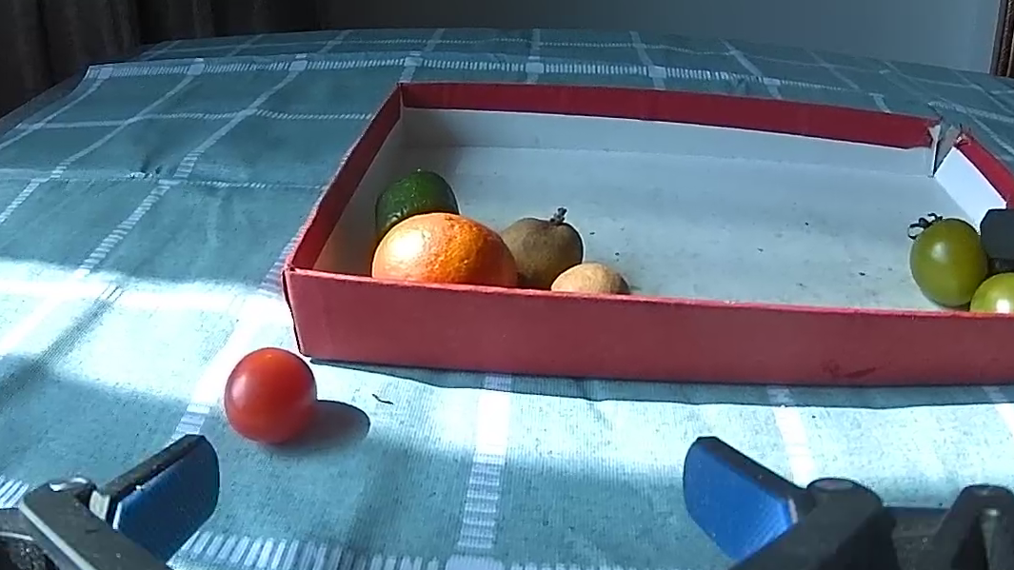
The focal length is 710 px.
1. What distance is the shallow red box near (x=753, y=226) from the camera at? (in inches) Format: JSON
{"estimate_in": 12}
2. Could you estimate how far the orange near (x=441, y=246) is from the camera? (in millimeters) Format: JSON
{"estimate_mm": 208}
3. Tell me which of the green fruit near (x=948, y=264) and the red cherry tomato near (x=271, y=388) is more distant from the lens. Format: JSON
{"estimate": "green fruit"}
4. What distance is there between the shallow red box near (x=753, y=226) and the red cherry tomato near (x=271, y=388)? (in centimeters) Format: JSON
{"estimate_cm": 22}
